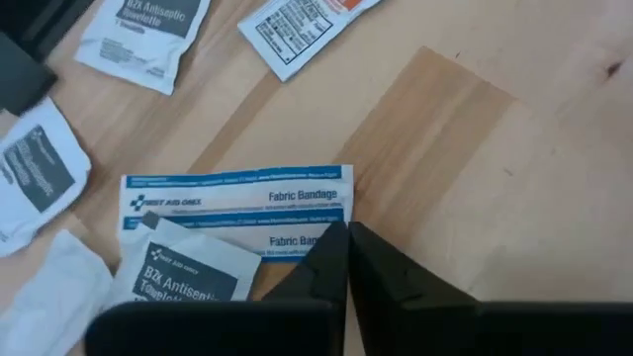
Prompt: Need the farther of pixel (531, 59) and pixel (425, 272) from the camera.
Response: pixel (531, 59)

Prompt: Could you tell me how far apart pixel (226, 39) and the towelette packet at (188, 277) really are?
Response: 0.092 m

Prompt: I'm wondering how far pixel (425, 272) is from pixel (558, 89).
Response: 0.078 m

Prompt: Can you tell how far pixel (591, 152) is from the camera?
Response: 0.096 m

